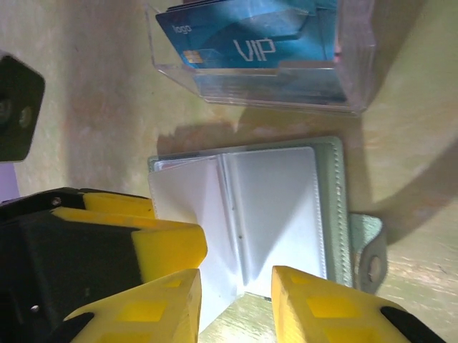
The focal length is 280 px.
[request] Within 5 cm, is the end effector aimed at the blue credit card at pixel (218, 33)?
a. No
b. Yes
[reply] a
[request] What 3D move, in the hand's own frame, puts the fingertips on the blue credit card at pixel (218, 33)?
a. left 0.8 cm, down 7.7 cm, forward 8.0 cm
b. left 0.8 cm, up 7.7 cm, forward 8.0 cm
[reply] b
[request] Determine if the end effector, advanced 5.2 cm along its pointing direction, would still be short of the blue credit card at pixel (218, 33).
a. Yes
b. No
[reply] a
